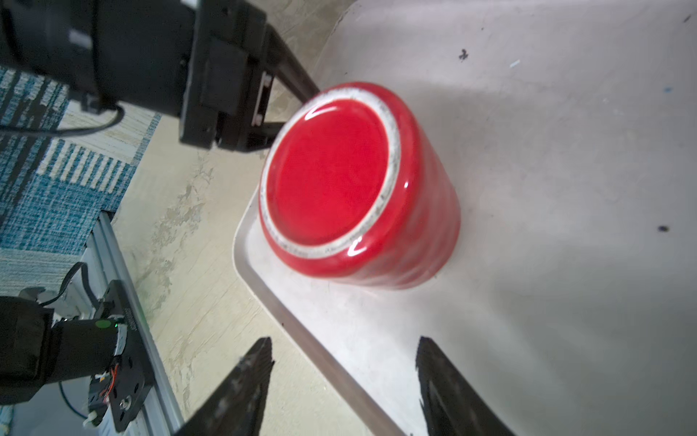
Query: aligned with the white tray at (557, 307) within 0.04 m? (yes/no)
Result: No.
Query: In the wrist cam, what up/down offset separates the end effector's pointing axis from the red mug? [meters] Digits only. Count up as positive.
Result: 0.043
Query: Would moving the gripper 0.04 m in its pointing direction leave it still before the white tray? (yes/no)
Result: No.
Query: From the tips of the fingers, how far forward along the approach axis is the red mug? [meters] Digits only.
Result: 0.012
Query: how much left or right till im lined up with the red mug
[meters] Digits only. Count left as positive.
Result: -0.004
